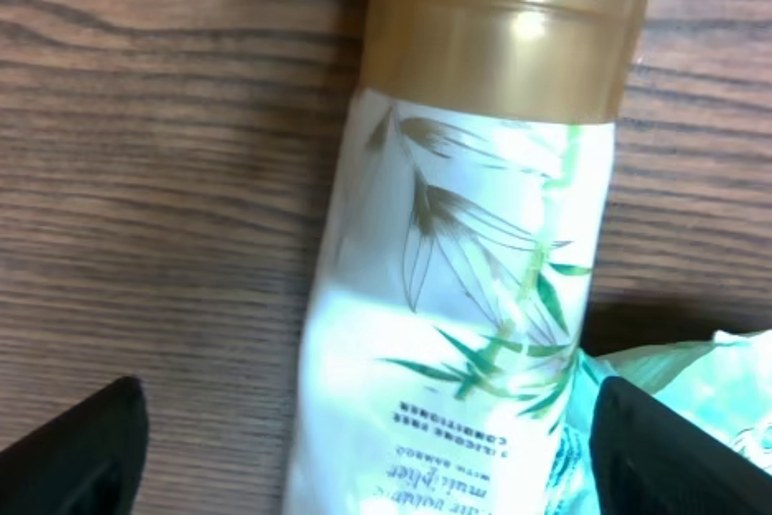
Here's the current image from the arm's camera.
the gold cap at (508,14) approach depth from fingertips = 0.9 in
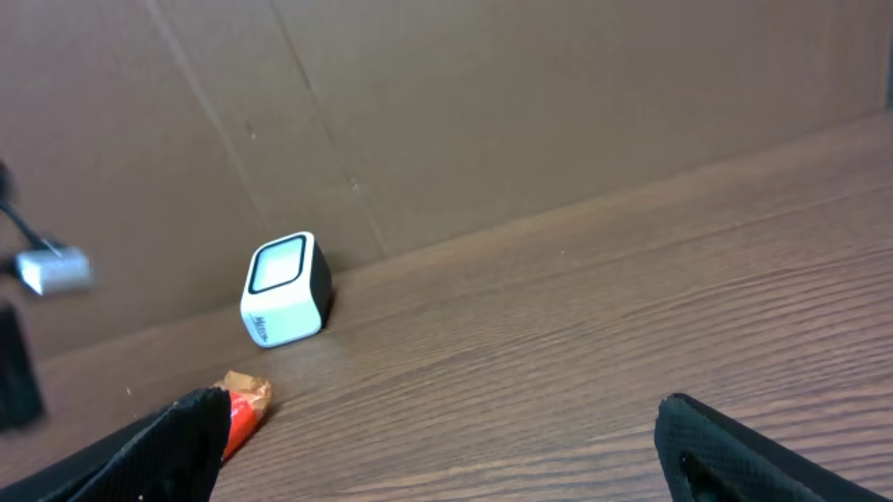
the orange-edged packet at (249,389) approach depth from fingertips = 10.5 in
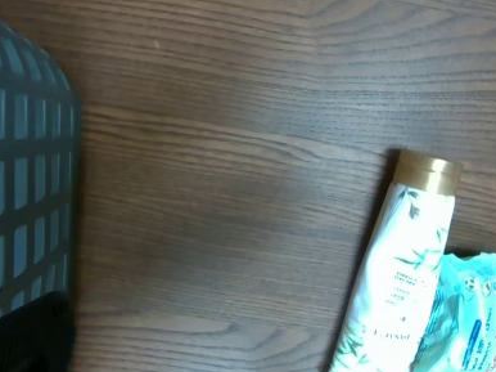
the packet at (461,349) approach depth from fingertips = 6.4 in
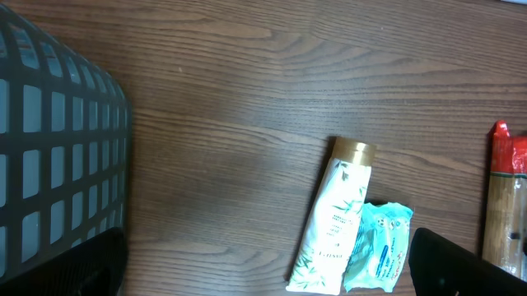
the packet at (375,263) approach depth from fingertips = 6.4 in
